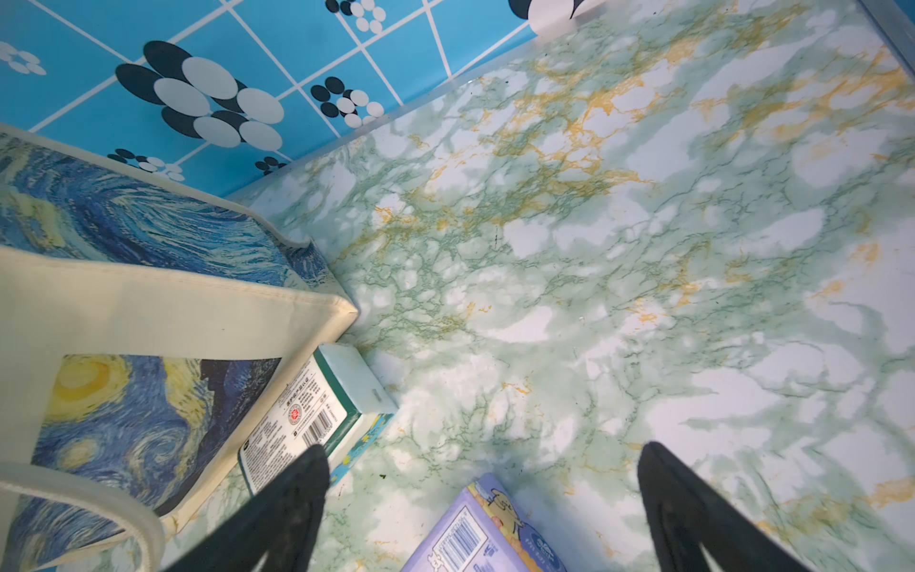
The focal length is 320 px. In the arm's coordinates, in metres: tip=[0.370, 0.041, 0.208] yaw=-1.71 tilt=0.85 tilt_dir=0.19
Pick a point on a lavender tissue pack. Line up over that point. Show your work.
Lavender tissue pack: pixel (481, 539)
Going straight down, the gripper lands at: (558, 421)
Gap right in the image ≈ -0.050 m
Gap up in the image ≈ -0.068 m
Image right, in the arm's axes = (cos(yaw), sin(yaw)) = (cos(-1.71), sin(-1.71)) = (-0.139, -0.990)
Image up, in the arm's axes = (-sin(yaw), cos(yaw)) = (0.990, -0.139)
Move = gap right × image right + gap up × image up = -0.050 × (-0.139, -0.990) + (-0.068) × (0.990, -0.139) = (-0.060, 0.059) m
New position = tip + move = (0.370, 0.041) + (-0.060, 0.059) = (0.310, 0.100) m
Distance to move = √((-0.060)² + 0.059²) = 0.084 m
Lined up before the move (within 0.02 m)? 0.084 ≥ 0.02, so no
